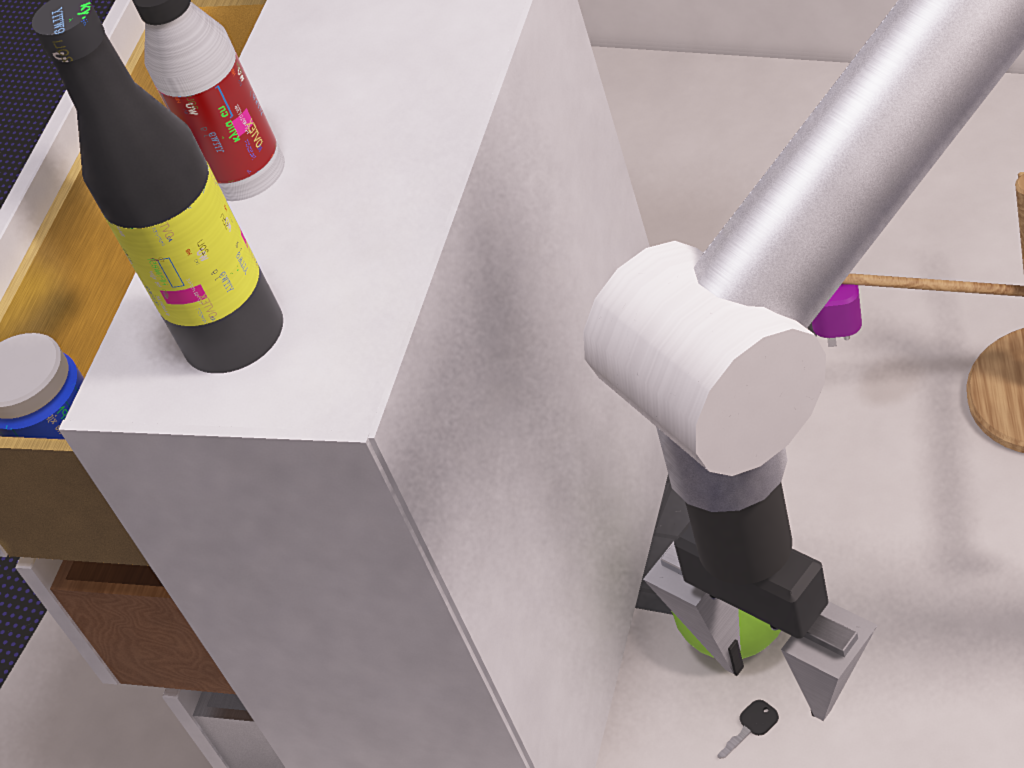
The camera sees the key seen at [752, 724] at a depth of 1.40 m.
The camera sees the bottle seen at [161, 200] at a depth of 1.00 m.
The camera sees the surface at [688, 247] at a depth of 0.81 m.
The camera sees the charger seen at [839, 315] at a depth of 1.43 m.
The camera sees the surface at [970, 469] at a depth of 1.49 m.
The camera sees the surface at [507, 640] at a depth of 1.23 m.
